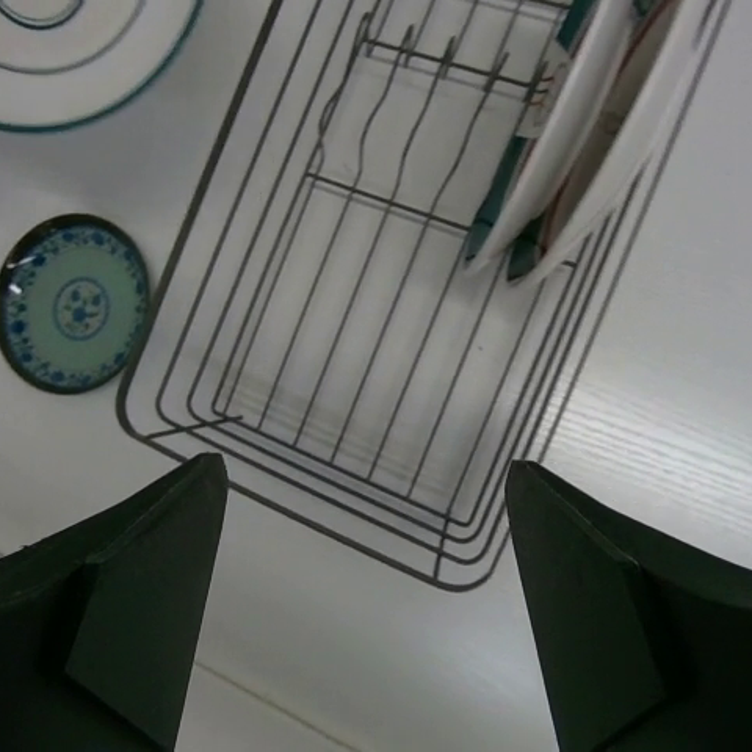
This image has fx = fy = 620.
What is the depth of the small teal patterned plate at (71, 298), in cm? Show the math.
Real span ≈ 14.9 cm
Edge pixels: (71, 215), (71, 392)
Apparent span = 392 − 215 = 177 px
Depth = focal length × real span / apparent span = 620 × 14.9 / 177 = 52.2 cm
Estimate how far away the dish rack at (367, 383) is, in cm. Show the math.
Real span ≈ 32.3 cm
Edge pixels: (202, 178), (580, 325)
Apparent span = √((580 − 202)² + (325 − 178)²) = 406 px
Depth = focal length × real span / apparent span = 620 × 32.3 / 406 = 49.3 cm
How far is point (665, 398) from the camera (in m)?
0.415
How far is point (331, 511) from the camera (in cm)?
46.0
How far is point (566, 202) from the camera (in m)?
0.312
